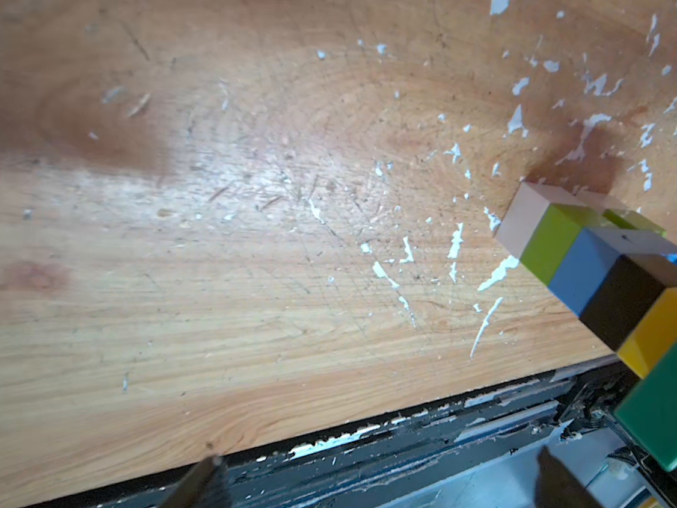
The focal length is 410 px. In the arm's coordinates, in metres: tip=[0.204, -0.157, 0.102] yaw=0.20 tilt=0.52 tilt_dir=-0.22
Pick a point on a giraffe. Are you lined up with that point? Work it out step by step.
Giraffe: pixel (604, 283)
Where the gripper would land: (270, 252)
Offset right in the picture ≈ 0.115 m
Offset up in the picture ≈ -0.012 m
Picture right, in the arm's axes = (cos(yaw), sin(yaw)) = (cos(0.20), sin(0.20)) = (0.980, 0.199)
Picture up, in the arm's axes = (-sin(yaw), cos(yaw)) = (-0.199, 0.980)
Move = offset right × picture right + offset up × picture up = 0.115 × (0.980, 0.199) + (-0.012) × (-0.199, 0.980) = (0.115, 0.011) m
Target = tip + move = (0.204, -0.157) + (0.115, 0.011) = (0.319, -0.146) m
Distance to move = √(0.115² + 0.011²) = 0.116 m
Lined up (within 0.02 m)? 0.116 ≥ 0.02, so no
